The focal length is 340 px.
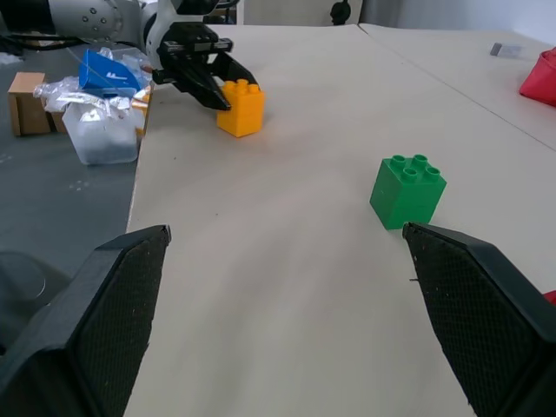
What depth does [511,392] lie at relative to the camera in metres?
0.061

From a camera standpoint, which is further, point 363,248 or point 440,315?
point 363,248

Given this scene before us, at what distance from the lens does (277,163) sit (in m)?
0.293

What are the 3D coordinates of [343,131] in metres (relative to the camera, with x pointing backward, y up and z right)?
(-0.341, 0.076, 0.069)

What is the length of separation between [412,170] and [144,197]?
0.618 feet

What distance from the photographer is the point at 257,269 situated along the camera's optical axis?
20.2cm

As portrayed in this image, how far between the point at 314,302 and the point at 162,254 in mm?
111

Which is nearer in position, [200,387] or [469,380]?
[469,380]

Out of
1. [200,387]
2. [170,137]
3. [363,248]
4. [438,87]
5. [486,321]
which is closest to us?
[486,321]

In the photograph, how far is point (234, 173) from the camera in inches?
10.98

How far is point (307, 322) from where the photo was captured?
17.7 cm

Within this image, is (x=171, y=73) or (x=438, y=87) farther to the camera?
(x=438, y=87)

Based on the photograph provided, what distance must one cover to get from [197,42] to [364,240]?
23.9 centimetres

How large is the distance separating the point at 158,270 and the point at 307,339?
10.4 centimetres

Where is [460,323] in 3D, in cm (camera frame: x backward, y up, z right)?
(-7.5, -2.5, 4.1)

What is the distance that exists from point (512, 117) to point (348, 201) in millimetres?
277

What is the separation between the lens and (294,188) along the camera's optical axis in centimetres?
26.5

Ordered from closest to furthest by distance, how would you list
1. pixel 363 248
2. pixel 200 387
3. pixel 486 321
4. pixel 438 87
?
pixel 486 321 → pixel 200 387 → pixel 363 248 → pixel 438 87

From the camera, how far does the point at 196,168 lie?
28.4 centimetres

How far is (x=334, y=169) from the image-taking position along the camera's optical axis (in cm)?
28.8

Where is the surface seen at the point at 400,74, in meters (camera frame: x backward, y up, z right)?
(-0.491, 0.193, 0.182)

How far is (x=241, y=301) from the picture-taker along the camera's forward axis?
0.609 ft

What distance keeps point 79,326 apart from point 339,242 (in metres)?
0.182
